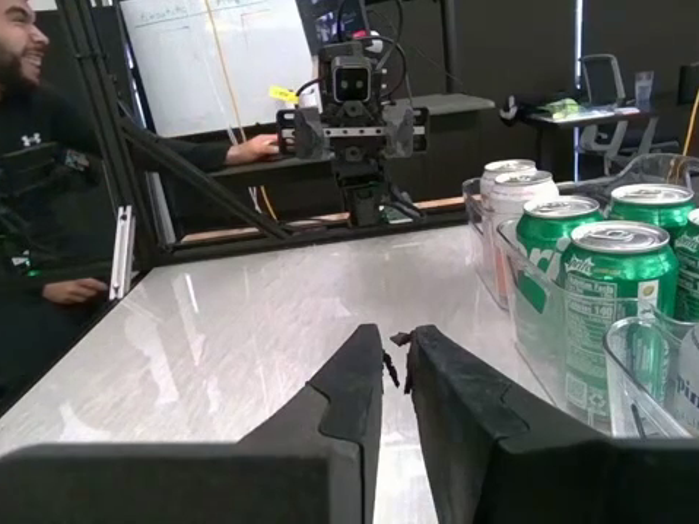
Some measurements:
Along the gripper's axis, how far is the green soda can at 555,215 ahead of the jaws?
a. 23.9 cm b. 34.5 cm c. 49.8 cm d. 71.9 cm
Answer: a
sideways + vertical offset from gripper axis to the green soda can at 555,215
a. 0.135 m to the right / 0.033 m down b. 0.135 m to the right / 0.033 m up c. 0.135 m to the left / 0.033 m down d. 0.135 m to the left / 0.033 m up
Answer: a
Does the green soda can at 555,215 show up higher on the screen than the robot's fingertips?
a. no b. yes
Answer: b
